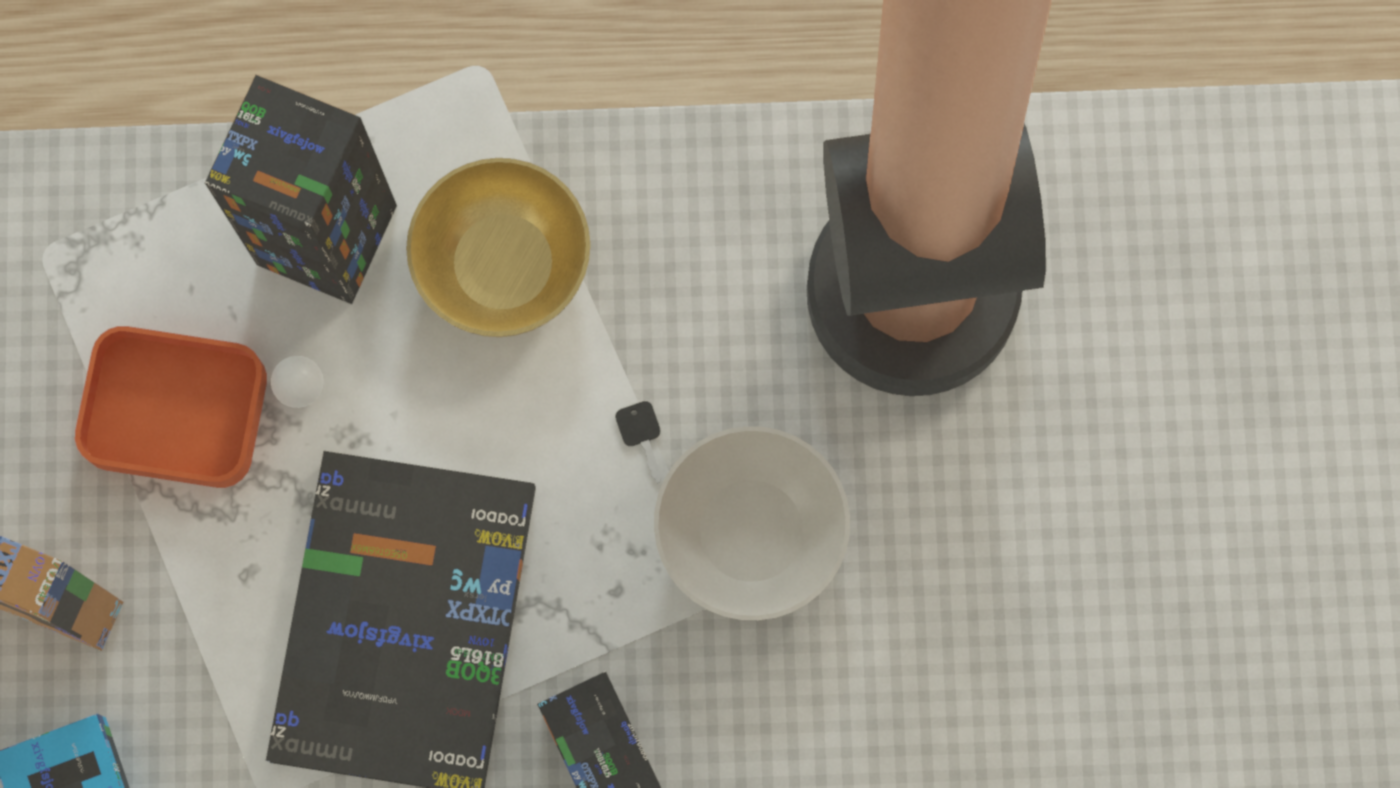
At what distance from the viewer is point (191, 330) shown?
1.906 m

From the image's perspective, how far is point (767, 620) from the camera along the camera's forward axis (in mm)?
1864

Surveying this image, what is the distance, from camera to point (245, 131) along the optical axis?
68.02 inches

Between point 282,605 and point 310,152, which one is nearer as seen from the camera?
point 310,152

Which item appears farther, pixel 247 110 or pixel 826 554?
pixel 826 554

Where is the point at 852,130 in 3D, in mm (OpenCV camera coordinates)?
(101, -175, 1931)

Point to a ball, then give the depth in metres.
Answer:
(297, 381), 1.864 metres

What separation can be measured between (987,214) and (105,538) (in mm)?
632

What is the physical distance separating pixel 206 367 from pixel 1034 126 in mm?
568

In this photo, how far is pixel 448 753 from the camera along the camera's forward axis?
1831mm

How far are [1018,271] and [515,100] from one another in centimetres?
126.4

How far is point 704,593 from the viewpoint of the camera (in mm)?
1843

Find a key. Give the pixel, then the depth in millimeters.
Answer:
[640, 430], 1886 millimeters

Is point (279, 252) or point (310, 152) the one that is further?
point (279, 252)

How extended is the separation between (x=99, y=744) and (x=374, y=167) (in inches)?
15.78

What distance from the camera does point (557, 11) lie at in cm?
289.3

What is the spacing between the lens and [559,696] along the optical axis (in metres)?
1.796

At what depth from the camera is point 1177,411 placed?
1889mm

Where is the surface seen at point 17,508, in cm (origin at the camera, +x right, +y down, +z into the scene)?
(-44.2, 7.4, 188.3)
